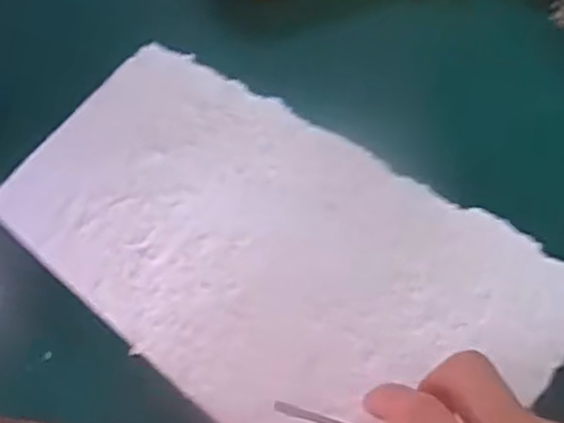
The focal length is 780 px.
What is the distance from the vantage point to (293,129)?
377 mm

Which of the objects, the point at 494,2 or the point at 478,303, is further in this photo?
the point at 494,2

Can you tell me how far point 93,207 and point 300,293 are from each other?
105mm

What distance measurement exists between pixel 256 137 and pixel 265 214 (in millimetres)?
38

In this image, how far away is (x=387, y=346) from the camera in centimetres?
35.1

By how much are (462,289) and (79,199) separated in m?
0.182

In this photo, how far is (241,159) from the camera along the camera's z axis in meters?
0.369

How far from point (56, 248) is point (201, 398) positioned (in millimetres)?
95

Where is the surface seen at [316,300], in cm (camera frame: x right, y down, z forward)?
(1.6, 4.1, 35.7)

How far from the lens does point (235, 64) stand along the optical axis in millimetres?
414

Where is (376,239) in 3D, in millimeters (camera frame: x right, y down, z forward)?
(44, 13, 362)

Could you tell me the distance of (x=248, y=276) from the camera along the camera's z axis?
35.8cm

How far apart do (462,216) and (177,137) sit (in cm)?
13.9

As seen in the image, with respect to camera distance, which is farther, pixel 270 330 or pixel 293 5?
pixel 293 5

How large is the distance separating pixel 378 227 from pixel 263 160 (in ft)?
0.205

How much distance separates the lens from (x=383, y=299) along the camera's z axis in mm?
357

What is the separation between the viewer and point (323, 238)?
36.3cm

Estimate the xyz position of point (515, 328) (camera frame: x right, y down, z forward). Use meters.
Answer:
(0.103, 0.051, 0.351)

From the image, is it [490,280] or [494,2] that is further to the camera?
[494,2]

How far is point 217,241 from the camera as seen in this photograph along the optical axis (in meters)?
0.360

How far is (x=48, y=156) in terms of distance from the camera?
0.368m
